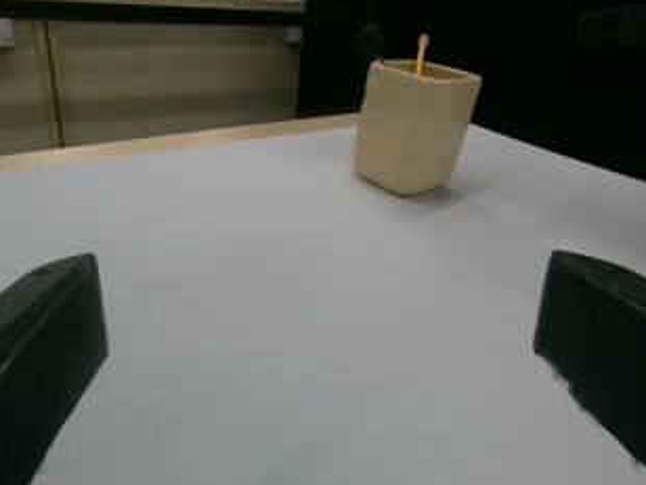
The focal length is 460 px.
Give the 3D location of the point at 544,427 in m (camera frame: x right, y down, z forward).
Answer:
(0.105, 0.088, 0.230)

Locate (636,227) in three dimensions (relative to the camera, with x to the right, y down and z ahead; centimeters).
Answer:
(29.7, -1.4, 46.5)

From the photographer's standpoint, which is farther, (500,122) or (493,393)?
(500,122)

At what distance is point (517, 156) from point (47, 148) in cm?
134.6

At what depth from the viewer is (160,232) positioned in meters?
0.323

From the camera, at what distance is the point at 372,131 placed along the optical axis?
432 mm

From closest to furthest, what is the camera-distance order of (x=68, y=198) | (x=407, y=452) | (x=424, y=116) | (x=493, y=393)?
(x=407, y=452) → (x=493, y=393) → (x=68, y=198) → (x=424, y=116)

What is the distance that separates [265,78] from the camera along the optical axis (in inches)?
71.15

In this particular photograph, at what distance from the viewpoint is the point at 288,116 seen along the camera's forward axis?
6.514ft

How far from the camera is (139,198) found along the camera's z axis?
1.185ft

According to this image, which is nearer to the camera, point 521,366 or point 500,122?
point 521,366

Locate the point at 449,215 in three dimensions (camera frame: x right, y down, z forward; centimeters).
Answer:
(11.3, -2.5, 42.4)

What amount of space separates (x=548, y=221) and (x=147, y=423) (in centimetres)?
39.7

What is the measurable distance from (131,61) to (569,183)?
53.21 inches

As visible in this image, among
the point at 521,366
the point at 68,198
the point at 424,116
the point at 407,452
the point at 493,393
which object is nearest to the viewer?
the point at 407,452

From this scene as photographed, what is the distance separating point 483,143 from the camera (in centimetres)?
64.1

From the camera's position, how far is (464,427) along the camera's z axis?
0.723 ft

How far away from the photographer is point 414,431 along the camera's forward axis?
21.3 centimetres

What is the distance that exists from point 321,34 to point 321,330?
52.60 inches

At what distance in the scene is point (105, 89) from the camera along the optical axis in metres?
1.393

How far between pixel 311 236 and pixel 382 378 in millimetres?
143

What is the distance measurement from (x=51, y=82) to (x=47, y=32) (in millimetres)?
140

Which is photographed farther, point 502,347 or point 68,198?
point 68,198
